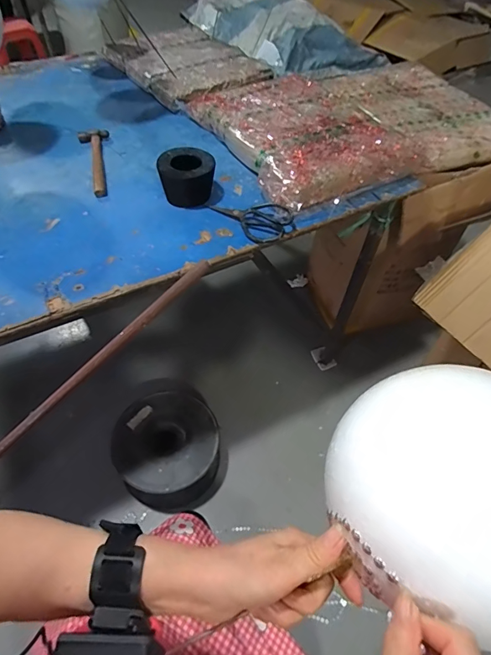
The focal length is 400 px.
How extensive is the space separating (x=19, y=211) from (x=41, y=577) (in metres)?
0.801

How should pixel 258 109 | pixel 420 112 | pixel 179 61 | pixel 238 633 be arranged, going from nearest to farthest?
pixel 238 633, pixel 258 109, pixel 420 112, pixel 179 61

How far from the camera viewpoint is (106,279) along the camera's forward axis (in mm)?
699

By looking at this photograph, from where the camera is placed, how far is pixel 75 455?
4.081 feet

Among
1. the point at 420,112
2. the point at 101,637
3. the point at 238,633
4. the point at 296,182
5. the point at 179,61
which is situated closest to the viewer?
the point at 101,637

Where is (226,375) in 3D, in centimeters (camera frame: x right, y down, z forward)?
(-6.8, 16.5, 137.9)

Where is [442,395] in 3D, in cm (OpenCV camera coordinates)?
(14.9, 5.1, 31.0)

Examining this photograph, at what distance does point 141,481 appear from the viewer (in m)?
1.056

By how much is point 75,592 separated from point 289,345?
4.542 ft

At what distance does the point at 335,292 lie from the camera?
1.442 meters

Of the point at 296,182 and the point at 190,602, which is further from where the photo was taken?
the point at 296,182

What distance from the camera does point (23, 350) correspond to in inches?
55.12

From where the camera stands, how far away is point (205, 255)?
76.6cm

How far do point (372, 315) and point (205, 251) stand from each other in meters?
0.832

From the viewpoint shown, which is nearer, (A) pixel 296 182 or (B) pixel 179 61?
(A) pixel 296 182

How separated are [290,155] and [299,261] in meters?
0.893

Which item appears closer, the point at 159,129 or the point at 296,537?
the point at 296,537

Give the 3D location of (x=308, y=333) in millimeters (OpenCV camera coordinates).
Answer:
(256, 21, 1648)

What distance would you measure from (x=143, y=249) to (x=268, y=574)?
25.10 inches

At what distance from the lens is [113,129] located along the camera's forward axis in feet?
3.579

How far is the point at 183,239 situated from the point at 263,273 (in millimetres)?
905

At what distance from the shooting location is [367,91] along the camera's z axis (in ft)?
4.104

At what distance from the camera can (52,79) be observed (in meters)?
1.298
